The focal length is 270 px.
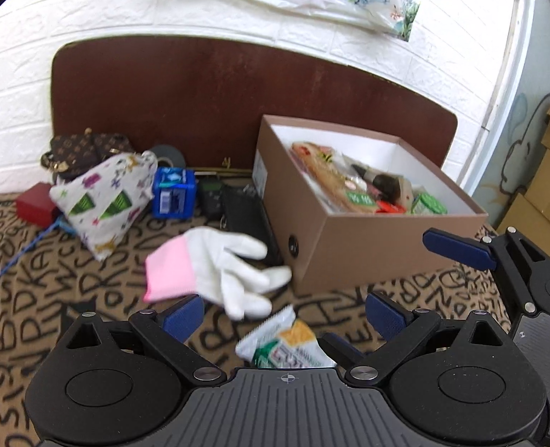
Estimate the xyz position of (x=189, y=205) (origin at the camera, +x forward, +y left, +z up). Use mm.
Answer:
(351, 116, 24)

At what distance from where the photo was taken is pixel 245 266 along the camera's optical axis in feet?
0.87

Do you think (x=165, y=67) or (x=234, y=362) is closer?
(x=234, y=362)

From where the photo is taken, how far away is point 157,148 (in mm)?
388

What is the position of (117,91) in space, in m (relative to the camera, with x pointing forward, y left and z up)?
(0.328, 0.249, 0.208)

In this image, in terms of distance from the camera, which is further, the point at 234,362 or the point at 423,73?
the point at 423,73

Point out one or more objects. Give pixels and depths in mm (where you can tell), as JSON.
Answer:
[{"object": "snack packet", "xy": [285, 342], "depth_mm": 214}, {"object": "lettered cloth", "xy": [42, 311]}, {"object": "half-filled box", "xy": [382, 253], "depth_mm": 285}, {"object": "white glove", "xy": [217, 268], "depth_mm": 267}]

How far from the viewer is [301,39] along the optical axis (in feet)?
1.25

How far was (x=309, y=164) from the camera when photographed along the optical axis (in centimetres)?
37.8

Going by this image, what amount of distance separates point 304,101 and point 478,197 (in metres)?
0.85

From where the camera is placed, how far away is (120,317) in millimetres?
219

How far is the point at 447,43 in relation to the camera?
0.43m

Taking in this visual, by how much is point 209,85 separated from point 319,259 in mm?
313

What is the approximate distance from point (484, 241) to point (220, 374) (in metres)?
0.17

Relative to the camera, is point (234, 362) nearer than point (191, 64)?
Yes

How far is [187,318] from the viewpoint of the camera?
11.2 centimetres

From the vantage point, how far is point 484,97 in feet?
1.83

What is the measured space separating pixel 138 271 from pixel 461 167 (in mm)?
918
